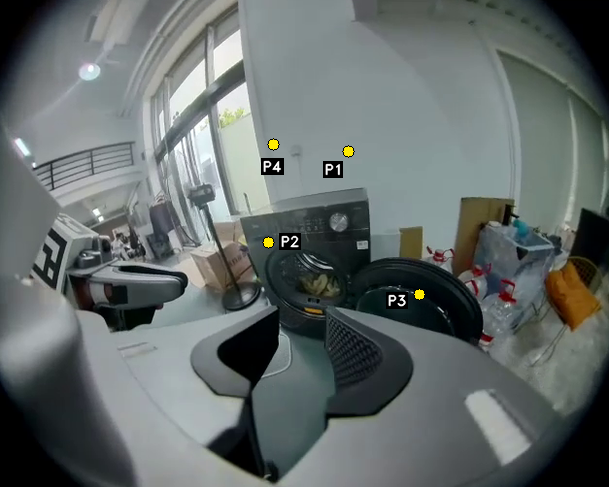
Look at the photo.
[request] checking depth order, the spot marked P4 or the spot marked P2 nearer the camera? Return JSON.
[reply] {"answer": "spot marked P2"}
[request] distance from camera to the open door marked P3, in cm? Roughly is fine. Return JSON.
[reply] {"answer_cm": 33}
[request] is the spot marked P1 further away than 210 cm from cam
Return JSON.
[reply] {"answer": false}
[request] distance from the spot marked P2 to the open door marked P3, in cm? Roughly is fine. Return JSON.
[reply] {"answer_cm": 60}
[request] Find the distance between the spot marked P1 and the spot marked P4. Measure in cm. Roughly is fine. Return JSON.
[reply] {"answer_cm": 68}
